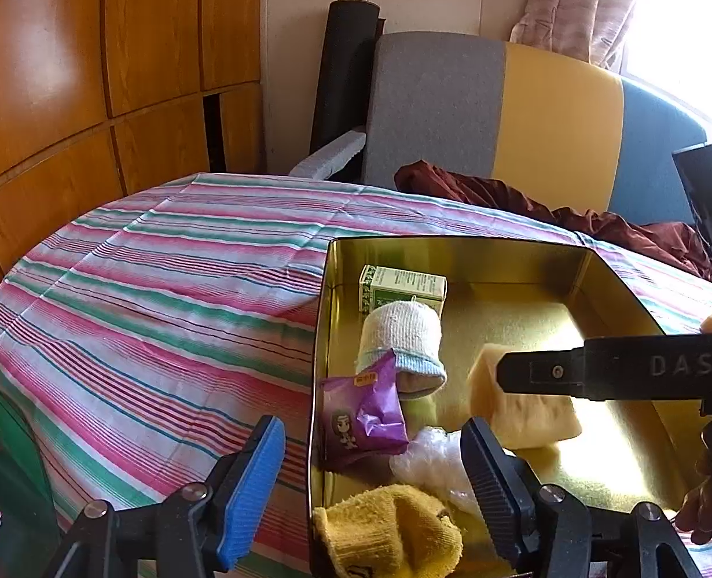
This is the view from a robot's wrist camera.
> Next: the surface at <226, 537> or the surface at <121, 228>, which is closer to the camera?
The surface at <226, 537> is nearer.
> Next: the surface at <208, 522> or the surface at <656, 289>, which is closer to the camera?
The surface at <208, 522> is nearer.
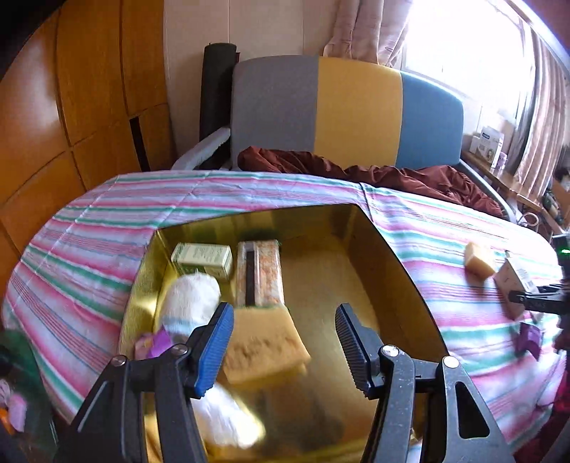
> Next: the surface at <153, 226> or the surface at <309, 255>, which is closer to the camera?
The surface at <309, 255> is nearer.
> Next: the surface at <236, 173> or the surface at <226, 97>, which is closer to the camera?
The surface at <236, 173> is nearer.
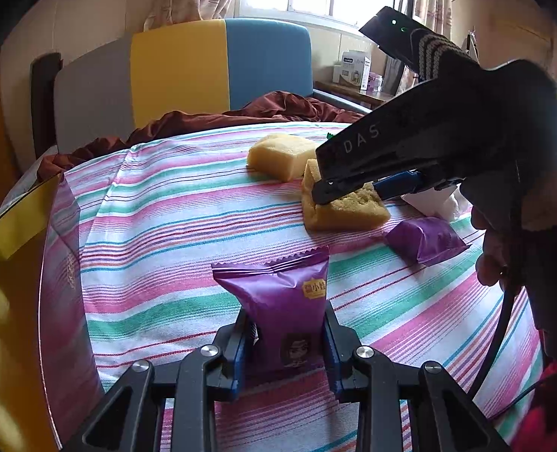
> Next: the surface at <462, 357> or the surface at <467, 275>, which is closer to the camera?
The surface at <462, 357> is nearer.
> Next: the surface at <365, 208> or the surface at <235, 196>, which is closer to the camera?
The surface at <365, 208> is nearer.
